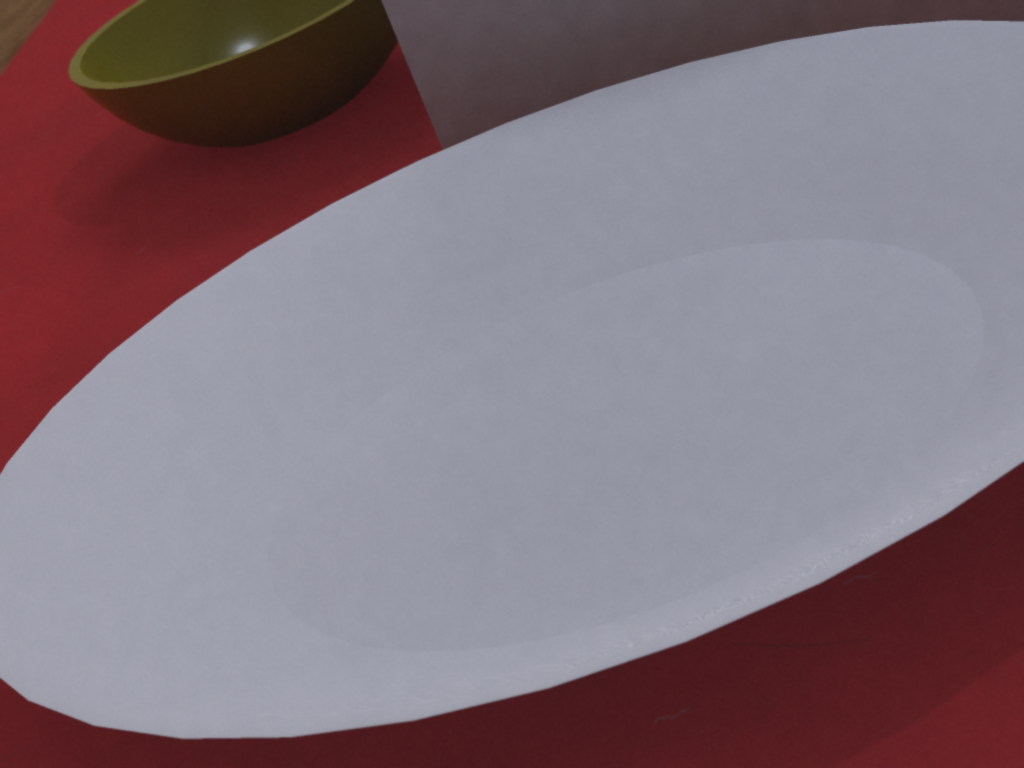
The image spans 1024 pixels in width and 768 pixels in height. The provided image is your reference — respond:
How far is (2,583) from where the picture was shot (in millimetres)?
490

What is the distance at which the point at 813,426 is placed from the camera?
47.4cm

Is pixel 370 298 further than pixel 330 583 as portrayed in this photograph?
Yes

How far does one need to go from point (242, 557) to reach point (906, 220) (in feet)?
0.43

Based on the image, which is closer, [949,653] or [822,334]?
[949,653]

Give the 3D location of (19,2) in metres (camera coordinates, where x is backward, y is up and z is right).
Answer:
(-4.622, 0.590, -0.762)

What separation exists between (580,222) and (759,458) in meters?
0.11

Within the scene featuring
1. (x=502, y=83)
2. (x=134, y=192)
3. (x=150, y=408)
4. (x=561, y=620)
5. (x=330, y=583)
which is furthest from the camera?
(x=134, y=192)

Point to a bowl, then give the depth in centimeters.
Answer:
(239,84), 68.4 centimeters

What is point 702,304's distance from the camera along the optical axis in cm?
53.0

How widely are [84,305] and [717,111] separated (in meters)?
0.16

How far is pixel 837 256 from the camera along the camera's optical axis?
20.76 inches

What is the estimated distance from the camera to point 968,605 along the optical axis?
41.8cm

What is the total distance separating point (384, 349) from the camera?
55.6cm

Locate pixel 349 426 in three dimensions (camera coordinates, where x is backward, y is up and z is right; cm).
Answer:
(-53.9, -0.8, -2.9)

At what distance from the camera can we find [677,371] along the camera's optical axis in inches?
20.07

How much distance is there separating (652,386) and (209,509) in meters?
0.08

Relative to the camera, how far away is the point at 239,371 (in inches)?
21.81
